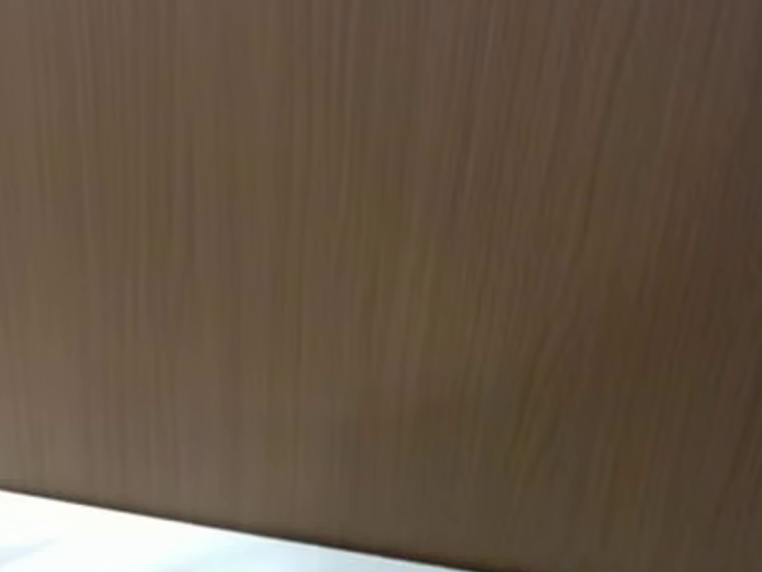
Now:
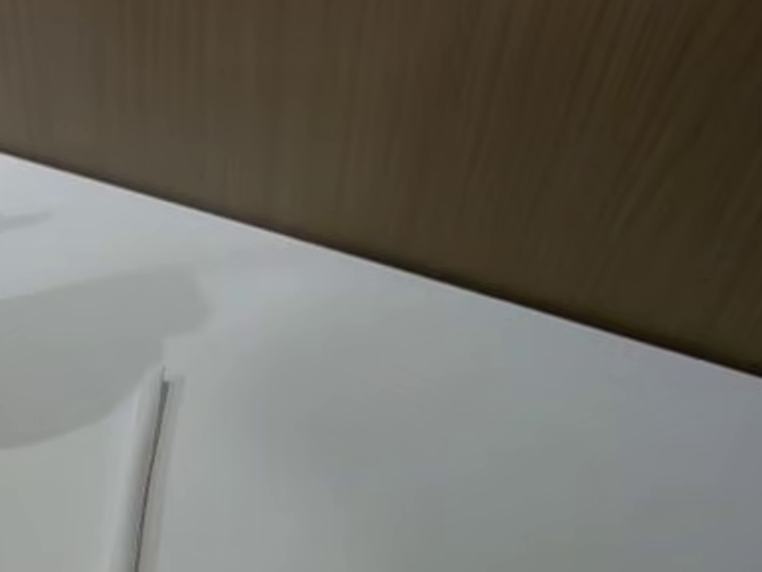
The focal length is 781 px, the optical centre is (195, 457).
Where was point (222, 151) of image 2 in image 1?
[193, 474]
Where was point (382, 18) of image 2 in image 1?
[312, 376]
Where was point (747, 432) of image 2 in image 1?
out of view
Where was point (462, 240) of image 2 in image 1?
[397, 524]
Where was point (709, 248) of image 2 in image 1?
[583, 512]
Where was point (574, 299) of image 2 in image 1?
[494, 559]
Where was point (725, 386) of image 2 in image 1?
out of view
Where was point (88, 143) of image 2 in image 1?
[74, 475]
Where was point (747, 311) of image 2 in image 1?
[622, 554]
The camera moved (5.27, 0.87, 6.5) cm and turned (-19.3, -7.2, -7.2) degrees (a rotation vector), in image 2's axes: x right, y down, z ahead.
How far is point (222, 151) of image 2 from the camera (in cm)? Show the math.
Same point in image 1: (193, 474)
Lens distortion: small
Corrected for the turn = (193, 474) rotated by (19.3, 7.2, 7.2) degrees = (310, 208)
Shift in x = 310 - 222 = 88 px
Pixels from centre = 310 - 195 = 115 px
Depth = (focal length · move right - pixels from centre · move ahead) / shift = (781 · 5.27 - 115 · 6.5) / 88 = (4115.87 - 747.5) / 88 = 3368.37 / 88 = 38.3 cm
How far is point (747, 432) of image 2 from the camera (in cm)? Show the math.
Same point in image 1: out of view, so can't triangulate
Depth by eye ≈ 29.7 cm
